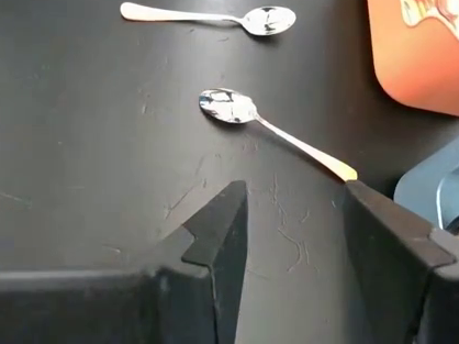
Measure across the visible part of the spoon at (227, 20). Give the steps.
True size ≈ 16.5 cm
Edge pixels: (123, 17), (293, 22)
Apparent size = √((293 − 123)² + (22 − 17)²) = 170 px
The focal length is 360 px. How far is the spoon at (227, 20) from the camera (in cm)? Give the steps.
Depth = focal length × true size ÷ apparent size = 360 × 16.5 ÷ 170 = 34.9 cm
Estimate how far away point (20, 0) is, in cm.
30.8
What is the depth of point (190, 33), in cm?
34.8
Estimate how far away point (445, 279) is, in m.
0.058
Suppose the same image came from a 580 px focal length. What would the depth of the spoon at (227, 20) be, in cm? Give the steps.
Depth = focal length × true size ÷ apparent size = 580 × 16.5 ÷ 170 = 56.3 cm
